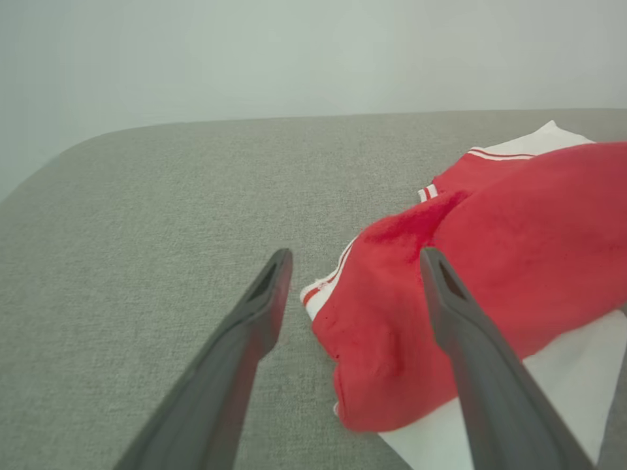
Query: Point column 359, row 389 is how far from the camera, in centimeters? No need to be exact. Spell it out.
Result: Twelve centimetres.
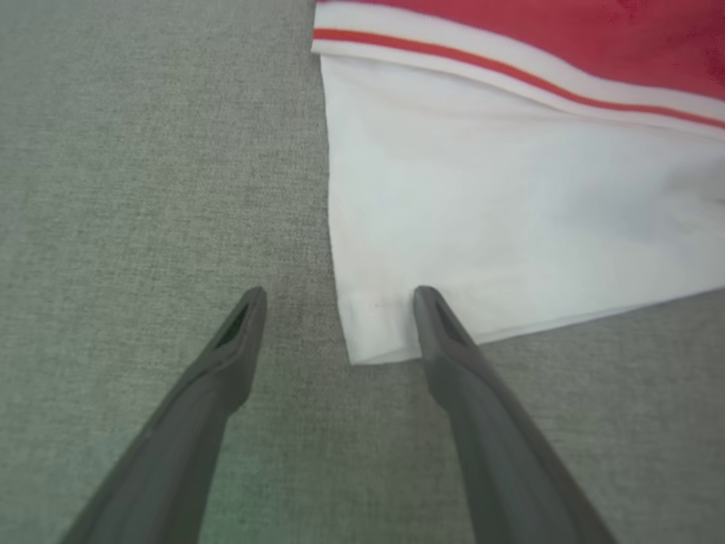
Query: Point column 458, row 53 is how far from the camera, in centimeters? No need to be exact. Spell it out.
Result: Fourteen centimetres.
